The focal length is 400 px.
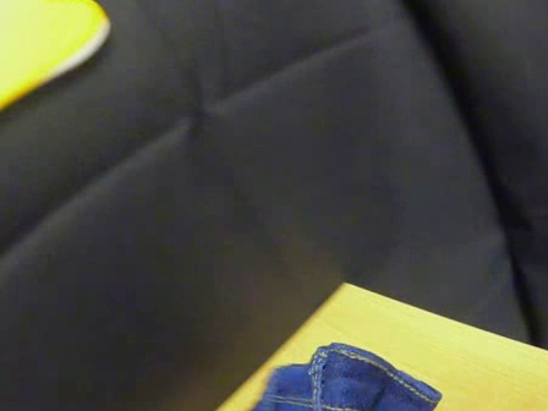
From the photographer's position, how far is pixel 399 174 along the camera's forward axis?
15.20 inches

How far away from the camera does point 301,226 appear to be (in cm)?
32.1

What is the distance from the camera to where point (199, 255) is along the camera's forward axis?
27.2 cm

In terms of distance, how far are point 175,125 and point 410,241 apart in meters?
0.274

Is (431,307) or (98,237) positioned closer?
(98,237)

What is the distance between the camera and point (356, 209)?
355mm

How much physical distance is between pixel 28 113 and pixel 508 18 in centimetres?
44.5

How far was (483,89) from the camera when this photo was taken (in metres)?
0.382

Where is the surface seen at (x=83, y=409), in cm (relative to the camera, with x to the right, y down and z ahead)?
(-15.0, 16.1, 23.0)

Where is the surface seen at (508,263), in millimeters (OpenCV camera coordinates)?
(332, 85, 481)

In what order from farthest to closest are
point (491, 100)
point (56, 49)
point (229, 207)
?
point (491, 100) → point (229, 207) → point (56, 49)

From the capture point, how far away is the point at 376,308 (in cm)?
33.3

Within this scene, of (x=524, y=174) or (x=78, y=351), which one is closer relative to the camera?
(x=78, y=351)

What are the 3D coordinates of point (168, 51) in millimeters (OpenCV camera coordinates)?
(-80, -128, 261)

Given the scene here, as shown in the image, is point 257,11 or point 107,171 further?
point 257,11

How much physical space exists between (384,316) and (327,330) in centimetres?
5.4

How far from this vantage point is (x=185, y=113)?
0.879ft

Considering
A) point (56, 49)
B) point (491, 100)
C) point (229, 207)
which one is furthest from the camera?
point (491, 100)

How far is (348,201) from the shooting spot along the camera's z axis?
13.78 inches

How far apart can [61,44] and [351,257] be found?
0.313m

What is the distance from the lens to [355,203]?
35.6 cm

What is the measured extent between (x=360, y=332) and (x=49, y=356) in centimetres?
24.9

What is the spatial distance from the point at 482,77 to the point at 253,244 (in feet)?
1.065
